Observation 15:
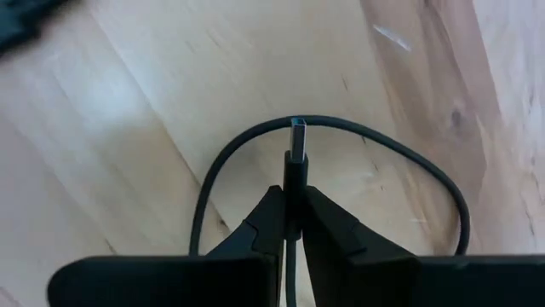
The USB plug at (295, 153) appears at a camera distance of 99 mm.
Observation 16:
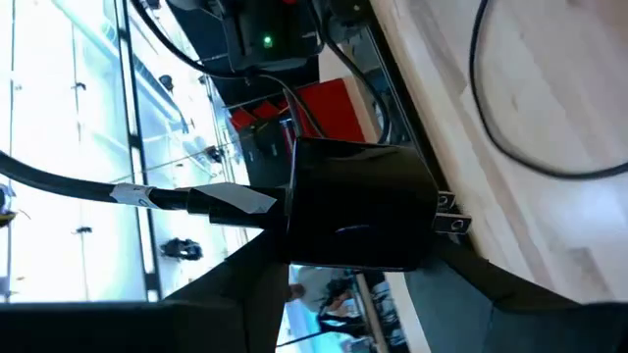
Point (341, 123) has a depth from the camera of 1197 mm.
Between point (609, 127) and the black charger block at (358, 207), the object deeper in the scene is point (609, 127).
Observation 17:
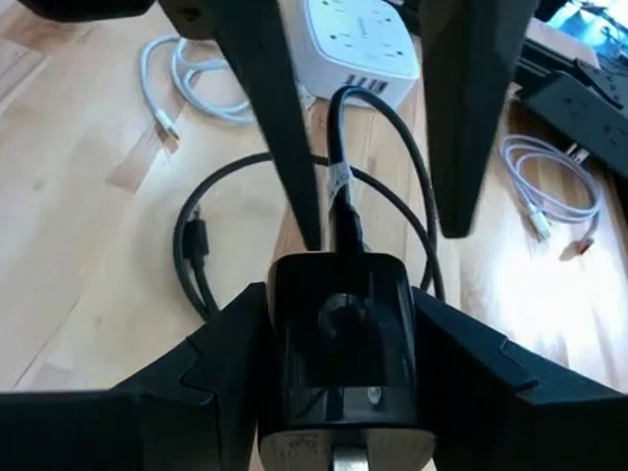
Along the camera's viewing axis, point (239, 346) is 72 mm out.
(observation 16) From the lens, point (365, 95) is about 1064 mm away.
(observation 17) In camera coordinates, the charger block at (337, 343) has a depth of 75 mm.
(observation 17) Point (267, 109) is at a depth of 89 mm.
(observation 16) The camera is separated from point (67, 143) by 3127 mm.
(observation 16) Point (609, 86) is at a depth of 207 mm.
